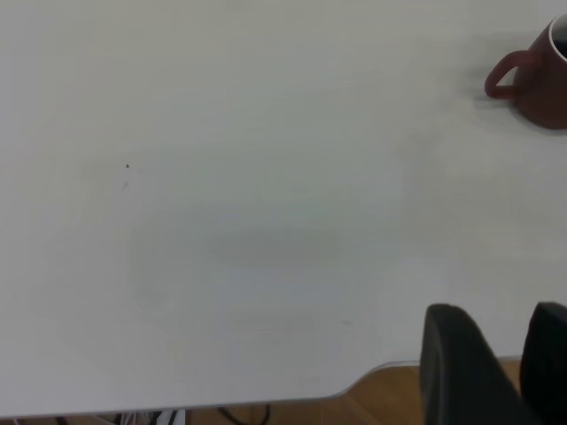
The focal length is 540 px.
how far away is point (515, 165) from point (112, 46)
[cm] Format: JSON
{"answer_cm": 46.3}
how far away is point (231, 305) from point (14, 211)
[cm] Format: JSON
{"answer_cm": 23.9}
how far away is point (408, 154) from point (42, 118)
[cm] Format: JSON
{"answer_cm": 39.2}
what depth is point (340, 159) at
[cm] Format: JSON
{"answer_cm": 56.3}
